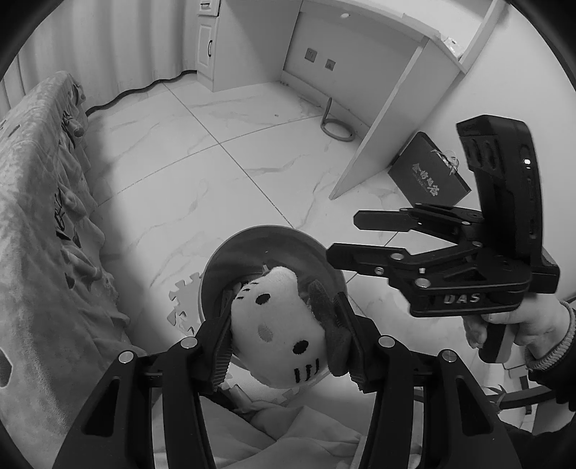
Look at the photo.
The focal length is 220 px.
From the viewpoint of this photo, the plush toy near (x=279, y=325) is 9 centimeters away.
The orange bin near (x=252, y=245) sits 39 centimeters from the camera.
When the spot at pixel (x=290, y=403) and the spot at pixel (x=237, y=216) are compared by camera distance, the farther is the spot at pixel (x=237, y=216).
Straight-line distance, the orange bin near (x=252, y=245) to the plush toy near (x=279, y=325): 32 centimeters.
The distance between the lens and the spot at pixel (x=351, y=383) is 57 centimeters.
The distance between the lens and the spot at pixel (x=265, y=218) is 77 centimeters.
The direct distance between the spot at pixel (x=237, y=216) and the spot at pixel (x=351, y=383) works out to 67 centimeters.
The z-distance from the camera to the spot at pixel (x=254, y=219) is 76 centimeters.
